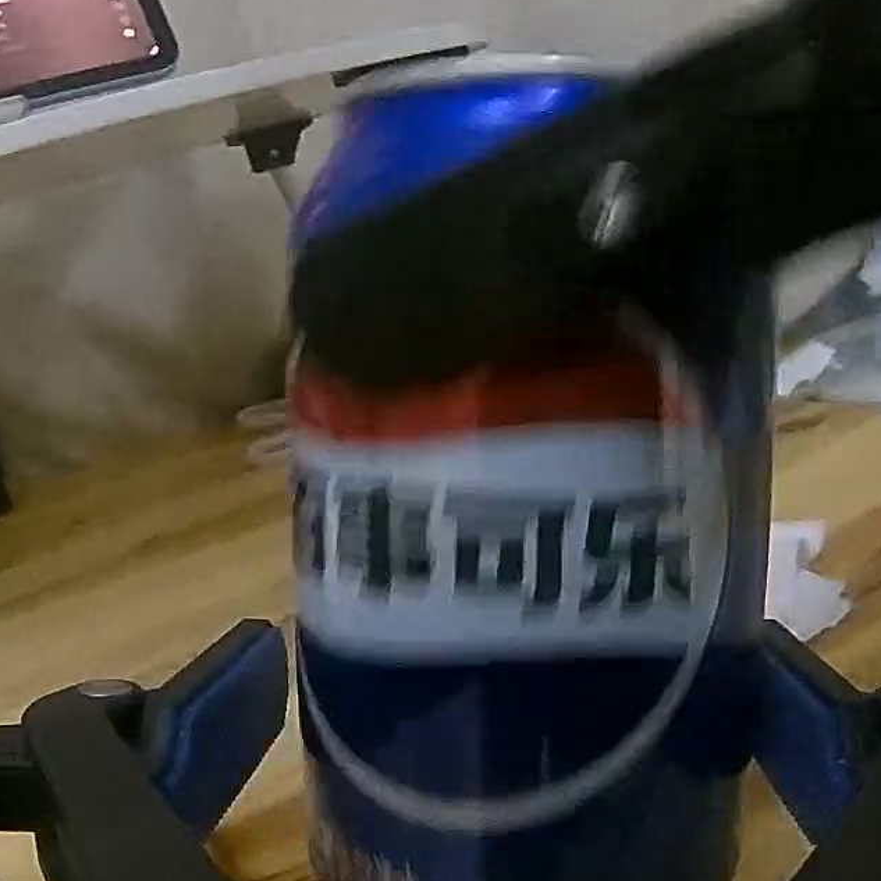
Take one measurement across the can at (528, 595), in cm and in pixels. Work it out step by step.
Actual size ≈ 5.3 cm
Endpoints: (299, 602), (763, 588)
Size in the image = sqrt((763 - 299)^2 + (602 - 588)^2) = 464 px
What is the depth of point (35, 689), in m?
0.377
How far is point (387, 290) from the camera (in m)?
0.103
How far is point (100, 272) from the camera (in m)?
0.716
